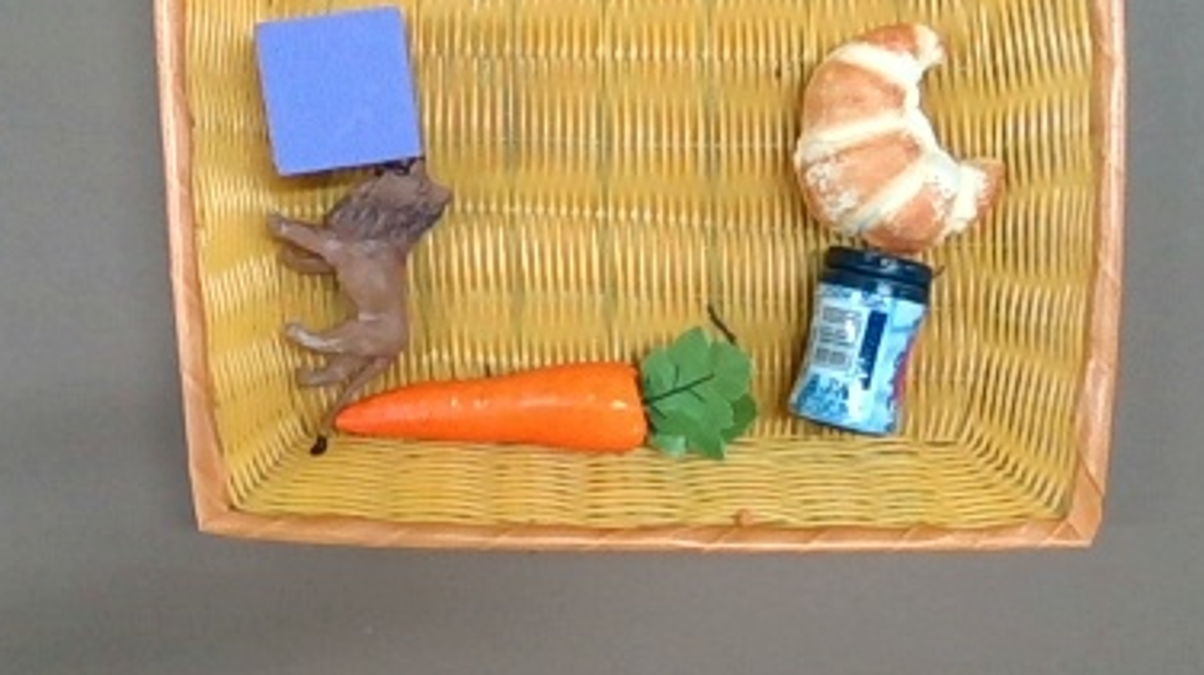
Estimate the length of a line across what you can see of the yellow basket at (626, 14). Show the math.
True size ≈ 39.5 cm
Edge pixels: (171, 199), (1122, 199)
Size in the image = 1122 - 171 = 951 px
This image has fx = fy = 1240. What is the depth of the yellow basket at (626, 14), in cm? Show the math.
Depth = focal length * true size / size in the image = 1240 * 39.5 / 951 = 51.5 cm
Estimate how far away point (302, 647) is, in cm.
59.8
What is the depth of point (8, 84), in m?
0.564
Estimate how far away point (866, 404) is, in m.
0.541
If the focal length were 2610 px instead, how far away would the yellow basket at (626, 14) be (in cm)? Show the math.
Depth = focal length * true size / size in the image = 2610 * 39.5 / 951 = 108.4 cm
